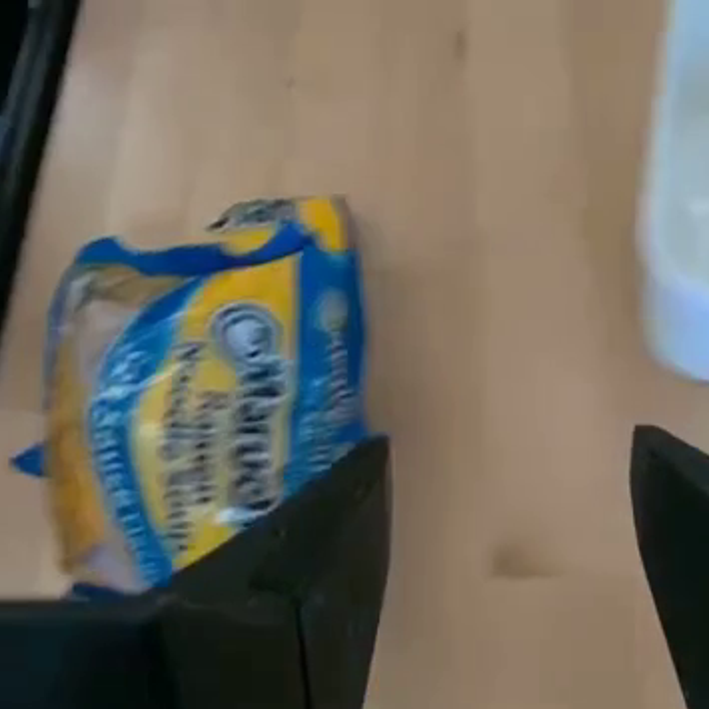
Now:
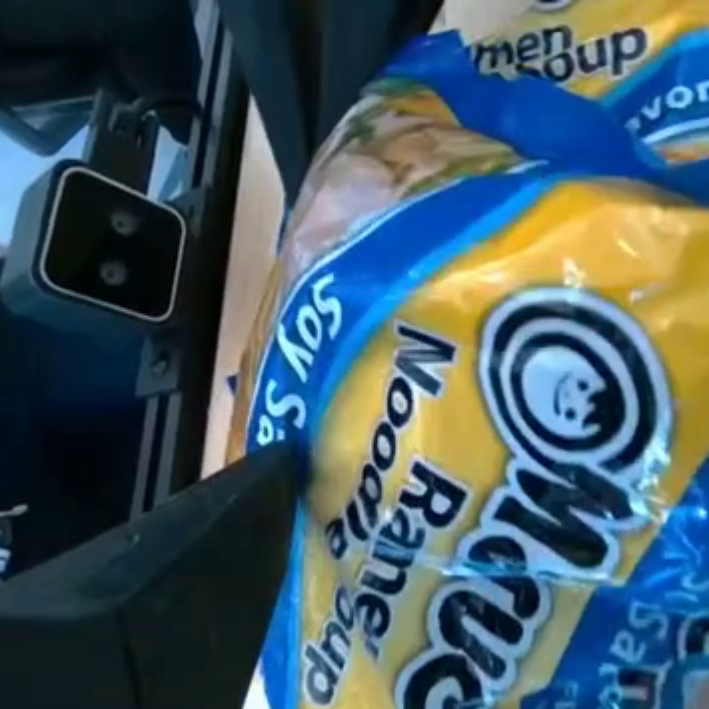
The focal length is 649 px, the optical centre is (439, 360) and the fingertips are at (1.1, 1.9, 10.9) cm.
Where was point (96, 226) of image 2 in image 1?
out of view
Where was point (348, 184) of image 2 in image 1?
[104, 312]
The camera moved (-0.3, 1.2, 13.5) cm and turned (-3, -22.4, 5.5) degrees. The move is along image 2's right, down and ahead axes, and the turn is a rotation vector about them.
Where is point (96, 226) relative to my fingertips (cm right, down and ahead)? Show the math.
Same point in image 1: out of view, so can't triangulate
Depth ≈ 20.2 cm
Right of the camera = (x - centre x) * depth / focal length = (96 - 439) * 20.2 / 649 = -10.7 cm
Down from the camera = (y - centre y) * depth / focal length = (226 - 360) * 20.2 / 649 = -4.2 cm
From the fingertips = (right, down, depth) - fingertips = (-10.7, -4.2, 20.2) - (1.1, 1.9, 10.9) = (-11.8, -6.1, 9.3) cm
Between the fingers? no
